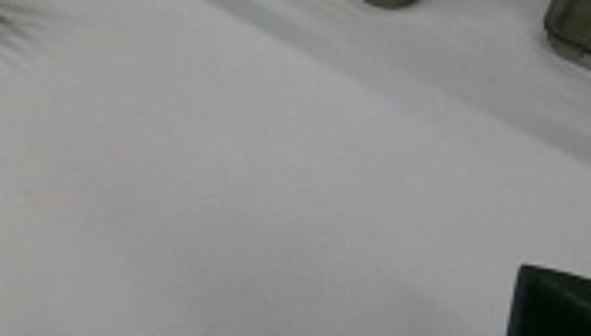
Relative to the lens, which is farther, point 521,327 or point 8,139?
point 8,139

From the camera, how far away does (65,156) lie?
0.583 feet

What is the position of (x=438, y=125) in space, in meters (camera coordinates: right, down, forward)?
(0.033, -0.010, 0.190)

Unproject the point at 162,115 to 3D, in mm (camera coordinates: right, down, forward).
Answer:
(-35, -14, 189)

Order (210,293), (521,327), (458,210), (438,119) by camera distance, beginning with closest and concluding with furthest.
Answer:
(521,327), (210,293), (458,210), (438,119)

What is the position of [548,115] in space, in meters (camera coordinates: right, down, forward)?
(0.059, -0.012, 0.194)

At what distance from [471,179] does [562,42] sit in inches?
2.22

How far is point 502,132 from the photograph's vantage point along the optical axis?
0.190 meters

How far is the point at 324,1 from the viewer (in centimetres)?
22.6

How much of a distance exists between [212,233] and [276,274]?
0.058 ft

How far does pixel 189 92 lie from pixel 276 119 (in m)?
0.025

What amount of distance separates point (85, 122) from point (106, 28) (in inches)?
1.63

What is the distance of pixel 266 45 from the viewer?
212mm

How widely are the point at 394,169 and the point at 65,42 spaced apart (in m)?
0.102

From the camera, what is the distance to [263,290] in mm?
152

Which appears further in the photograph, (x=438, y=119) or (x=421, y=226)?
(x=438, y=119)

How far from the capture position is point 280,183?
0.572 ft

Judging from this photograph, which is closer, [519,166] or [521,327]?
[521,327]

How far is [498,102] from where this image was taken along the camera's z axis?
0.648ft

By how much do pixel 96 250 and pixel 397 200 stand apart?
2.71 inches

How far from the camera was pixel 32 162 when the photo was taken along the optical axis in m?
0.176

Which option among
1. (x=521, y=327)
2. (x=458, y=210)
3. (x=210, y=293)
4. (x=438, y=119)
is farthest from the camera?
(x=438, y=119)

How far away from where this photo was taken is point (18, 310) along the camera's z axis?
0.145 meters
